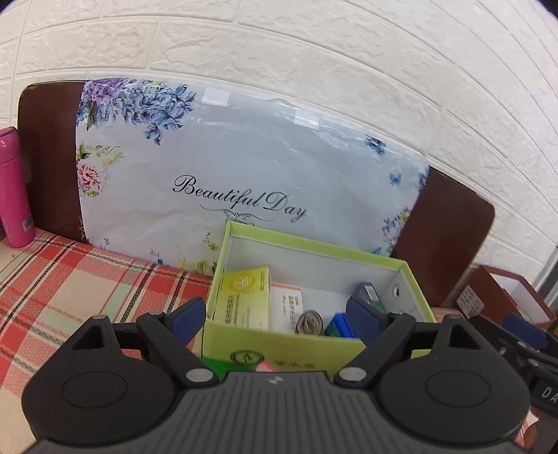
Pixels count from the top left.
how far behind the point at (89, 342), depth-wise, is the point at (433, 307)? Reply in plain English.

The depth gap between the point at (89, 342) and the farther point at (433, 307) is 37.5 cm.

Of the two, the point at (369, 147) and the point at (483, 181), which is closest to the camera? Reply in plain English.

Of the point at (369, 147) and the point at (483, 181), nearest the camera position is the point at (369, 147).

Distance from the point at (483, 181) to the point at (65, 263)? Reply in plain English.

The direct distance between the point at (65, 263) and the point at (483, 181) works out to 69.1 cm.

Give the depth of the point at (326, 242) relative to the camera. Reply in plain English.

From where the picture was taken, the point at (326, 242) is about 35.8 cm away.

